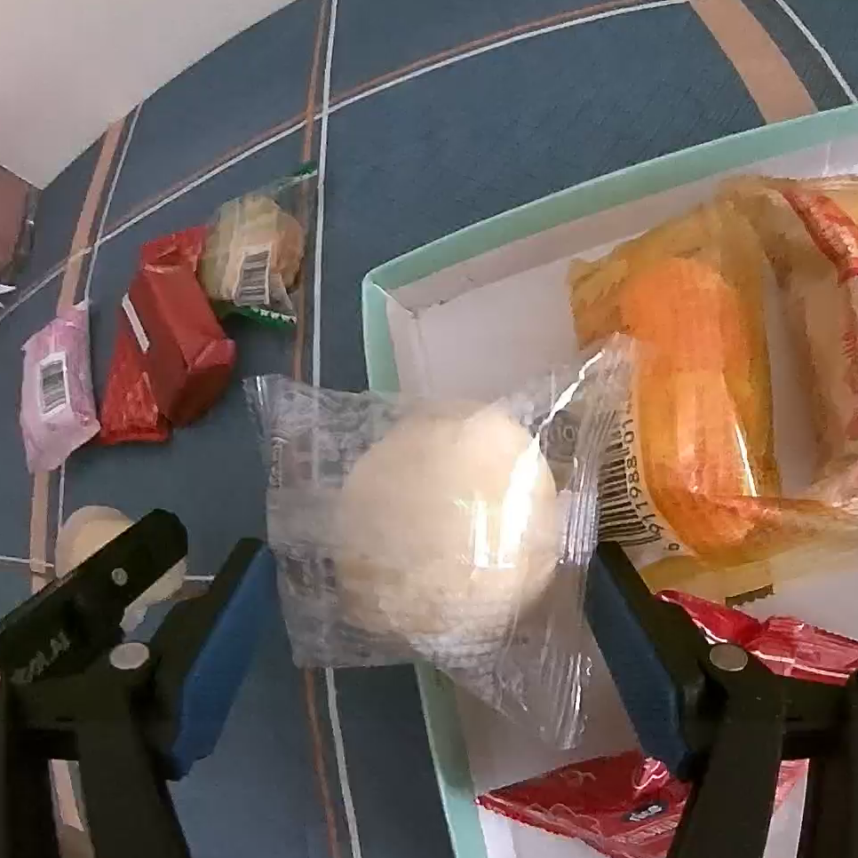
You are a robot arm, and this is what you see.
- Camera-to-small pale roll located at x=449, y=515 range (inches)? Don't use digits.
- Four inches.
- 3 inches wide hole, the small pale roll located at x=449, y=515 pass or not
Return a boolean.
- True
